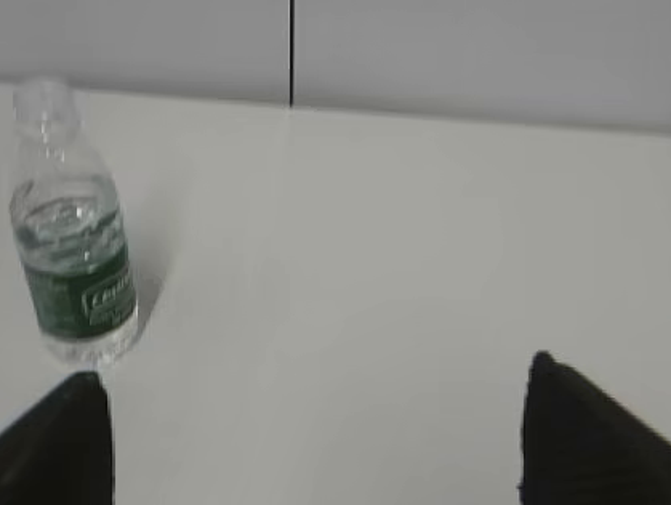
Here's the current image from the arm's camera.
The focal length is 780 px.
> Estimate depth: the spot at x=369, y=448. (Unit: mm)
465 mm.
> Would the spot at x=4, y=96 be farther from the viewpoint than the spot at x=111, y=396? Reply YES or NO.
YES.
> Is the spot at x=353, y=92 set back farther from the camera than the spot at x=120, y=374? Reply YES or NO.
YES.
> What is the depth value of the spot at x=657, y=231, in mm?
631 mm.
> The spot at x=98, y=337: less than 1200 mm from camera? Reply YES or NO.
YES.
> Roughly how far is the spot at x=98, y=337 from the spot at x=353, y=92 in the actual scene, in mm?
377 mm.
